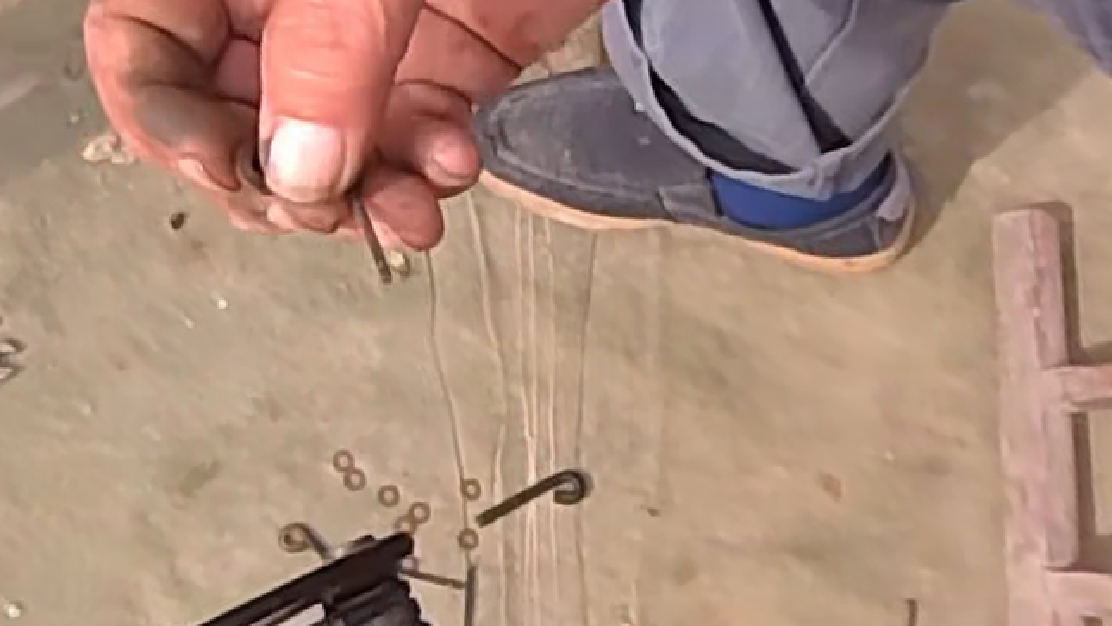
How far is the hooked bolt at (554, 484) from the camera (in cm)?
68.9
